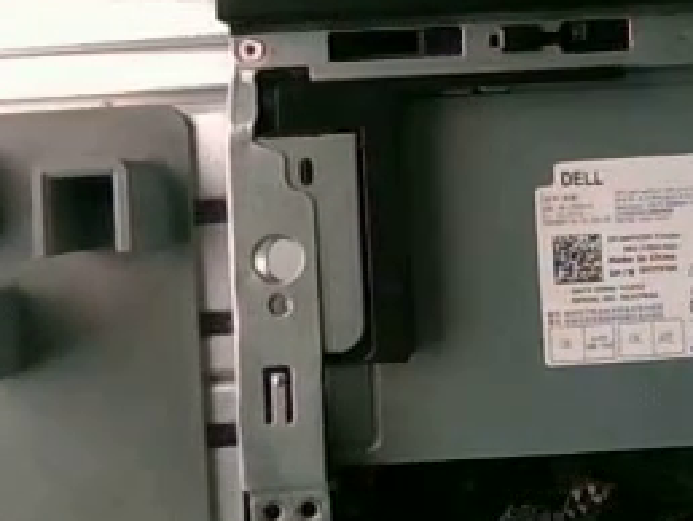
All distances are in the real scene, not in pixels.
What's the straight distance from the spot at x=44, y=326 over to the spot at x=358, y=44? 220 mm
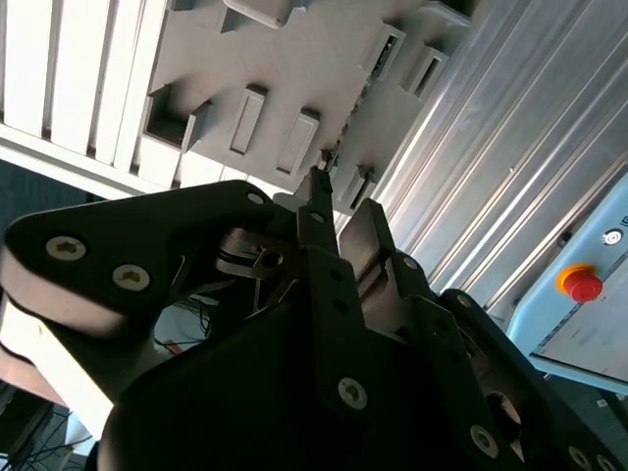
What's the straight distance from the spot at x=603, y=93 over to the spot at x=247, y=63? 292 mm
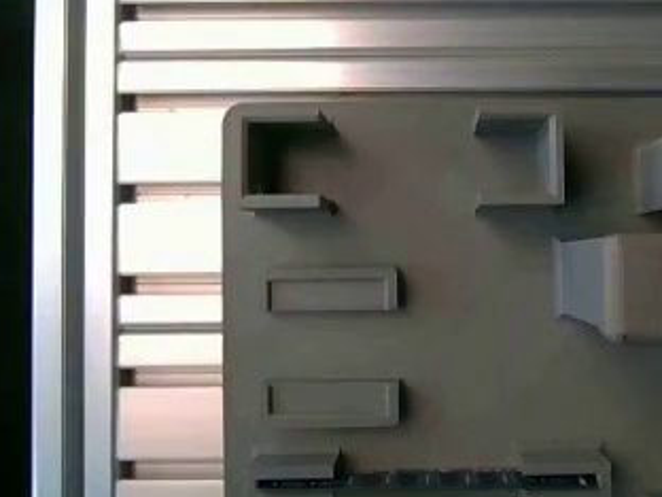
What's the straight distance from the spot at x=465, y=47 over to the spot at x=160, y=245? 159 mm
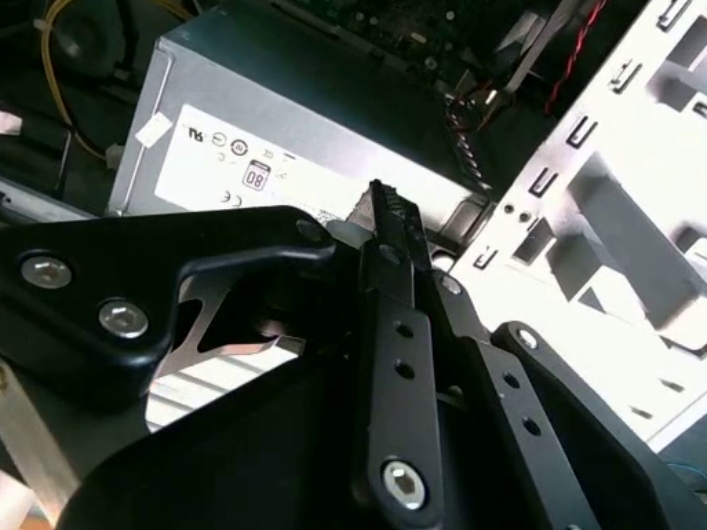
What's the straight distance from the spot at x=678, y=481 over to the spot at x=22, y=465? 100 mm
